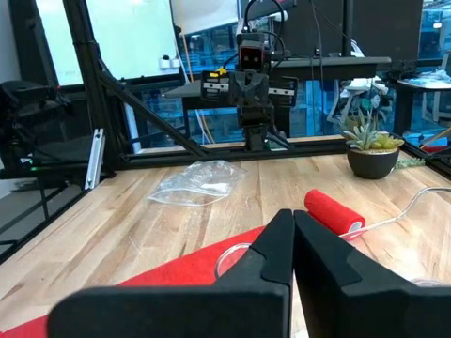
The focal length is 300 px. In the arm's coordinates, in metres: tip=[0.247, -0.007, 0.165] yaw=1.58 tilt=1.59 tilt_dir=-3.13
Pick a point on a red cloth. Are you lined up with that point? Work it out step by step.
Red cloth: at (189, 270)
Going straight down, the gripper lands: below the image
Error right in the image ≈ -0.113 m
Error up in the image ≈ 0.215 m
Image right, in the arm's axes = (cos(yaw), sin(yaw)) = (cos(1.58), sin(1.58)) = (-0.009, 1.000)
Image up, in the arm's axes = (-sin(yaw), cos(yaw)) = (-1.000, -0.009)
Move = error right × image right + error up × image up = -0.113 × (-0.009, 1.000) + 0.215 × (-1.000, -0.009) = (-0.214, -0.115) m
Target = tip + move = (0.247, -0.007) + (-0.214, -0.115) = (0.033, -0.122) m
Distance to move = √((-0.214)² + (-0.115)²) = 0.243 m
Lined up (within 0.02 m)? 0.243 ≥ 0.02, so no
